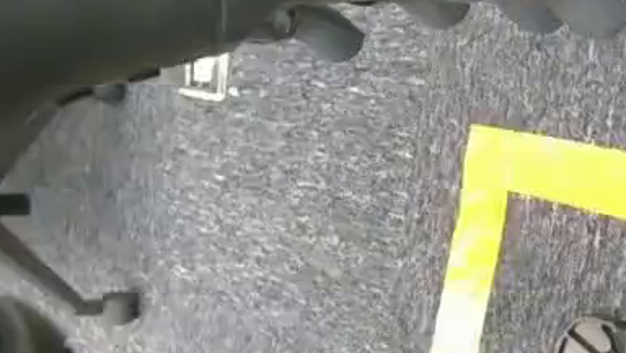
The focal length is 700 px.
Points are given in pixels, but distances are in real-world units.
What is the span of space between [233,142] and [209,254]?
12.6 cm

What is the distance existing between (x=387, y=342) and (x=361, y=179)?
149mm

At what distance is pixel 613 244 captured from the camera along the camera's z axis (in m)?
0.476

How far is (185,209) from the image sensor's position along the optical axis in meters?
0.802

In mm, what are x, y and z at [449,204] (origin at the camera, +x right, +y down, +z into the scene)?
(113, 23, 574)

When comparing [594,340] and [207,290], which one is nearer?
[594,340]

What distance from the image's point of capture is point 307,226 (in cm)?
68.3

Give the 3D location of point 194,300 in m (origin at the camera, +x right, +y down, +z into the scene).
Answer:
(-0.125, 0.136, 0.796)

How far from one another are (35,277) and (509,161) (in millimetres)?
619

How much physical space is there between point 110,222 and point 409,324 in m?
0.432

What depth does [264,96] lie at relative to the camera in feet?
2.344

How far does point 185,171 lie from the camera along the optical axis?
2.622 feet

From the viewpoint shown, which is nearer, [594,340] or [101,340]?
[594,340]

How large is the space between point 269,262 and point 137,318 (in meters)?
0.228

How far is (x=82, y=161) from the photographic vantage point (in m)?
0.920

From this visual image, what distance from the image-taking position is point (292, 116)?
0.691 meters

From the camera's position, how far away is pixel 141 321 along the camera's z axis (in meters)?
0.857

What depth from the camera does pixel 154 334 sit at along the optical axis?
2.768 ft

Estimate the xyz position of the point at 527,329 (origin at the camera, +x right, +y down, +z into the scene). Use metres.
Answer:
(0.168, 0.121, 0.526)

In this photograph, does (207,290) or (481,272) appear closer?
(481,272)

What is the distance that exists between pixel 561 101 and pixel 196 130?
1.352ft
